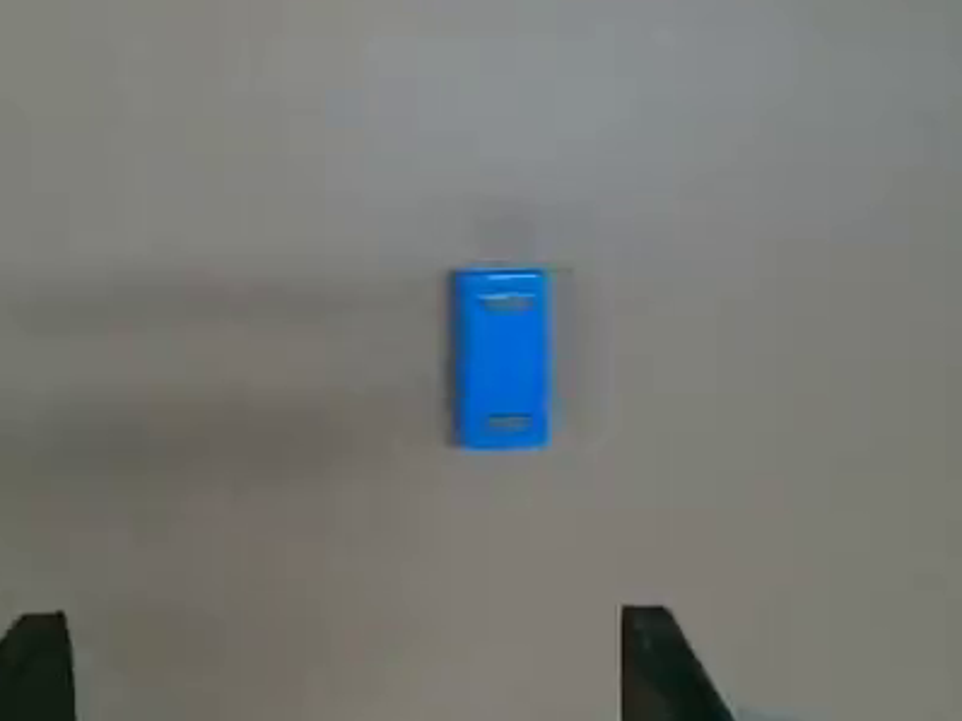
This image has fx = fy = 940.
Laterally, the blue eraser lies away from the gripper tips by 6.5 centimeters right.
For the fingertips to be even with the blue eraser, the arm must advance 40.1 centimeters.
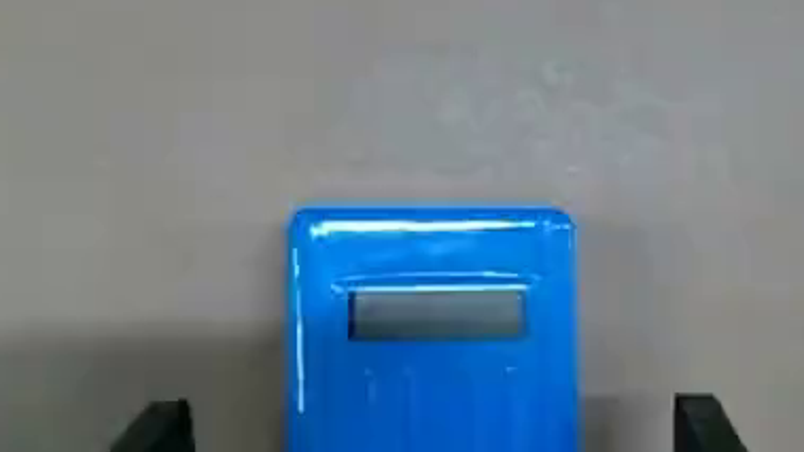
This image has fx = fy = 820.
Laterally, the eraser at 431,400 lies away from the gripper tips by 0.1 centimeters left.
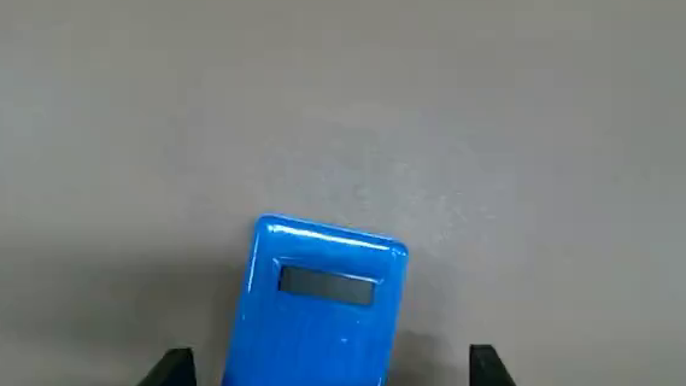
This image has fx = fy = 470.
Laterally, the blue eraser at 318,341 lies away from the gripper tips by 0.5 centimeters left.
